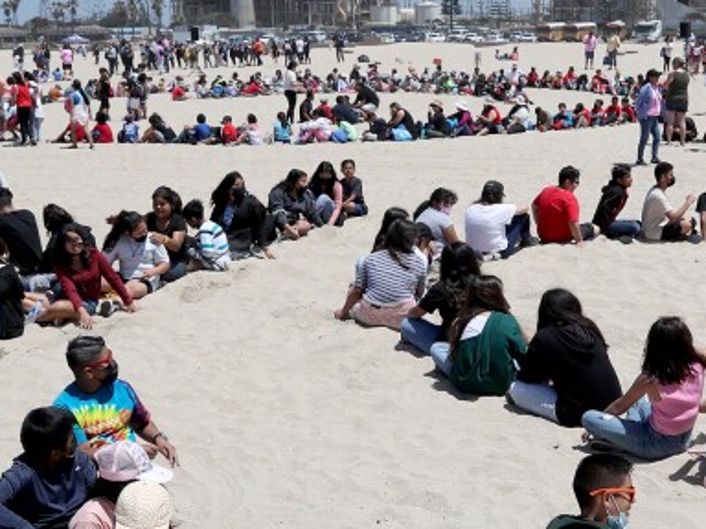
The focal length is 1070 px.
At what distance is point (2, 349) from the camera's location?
8489mm

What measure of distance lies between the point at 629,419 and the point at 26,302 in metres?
5.38

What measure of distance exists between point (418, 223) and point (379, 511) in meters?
4.33

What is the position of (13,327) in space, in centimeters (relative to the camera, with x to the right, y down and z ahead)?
(-263, 51, 875)

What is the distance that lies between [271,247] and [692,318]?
454 cm

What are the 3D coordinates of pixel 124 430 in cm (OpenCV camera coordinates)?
(-116, 86, 565)

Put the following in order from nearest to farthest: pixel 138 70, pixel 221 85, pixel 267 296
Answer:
pixel 267 296 < pixel 221 85 < pixel 138 70

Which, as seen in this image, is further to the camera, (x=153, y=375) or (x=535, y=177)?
(x=535, y=177)

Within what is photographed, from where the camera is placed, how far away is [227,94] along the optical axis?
109 feet

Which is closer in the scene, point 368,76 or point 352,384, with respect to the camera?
point 352,384

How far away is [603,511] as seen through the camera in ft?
12.9

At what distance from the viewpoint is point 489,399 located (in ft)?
22.9

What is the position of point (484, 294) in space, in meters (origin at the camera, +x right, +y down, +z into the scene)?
(0.86, 0.20, 6.97)

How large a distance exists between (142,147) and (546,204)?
1166 cm

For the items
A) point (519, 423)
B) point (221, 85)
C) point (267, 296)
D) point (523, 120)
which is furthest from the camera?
point (221, 85)

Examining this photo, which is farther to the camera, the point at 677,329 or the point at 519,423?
the point at 519,423

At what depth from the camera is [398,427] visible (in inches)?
262

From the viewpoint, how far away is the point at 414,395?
716 cm

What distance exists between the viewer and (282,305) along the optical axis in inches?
370

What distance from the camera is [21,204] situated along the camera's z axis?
1501cm

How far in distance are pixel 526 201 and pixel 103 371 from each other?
385 inches

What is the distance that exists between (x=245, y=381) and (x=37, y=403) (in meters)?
1.35

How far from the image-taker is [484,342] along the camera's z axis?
272 inches
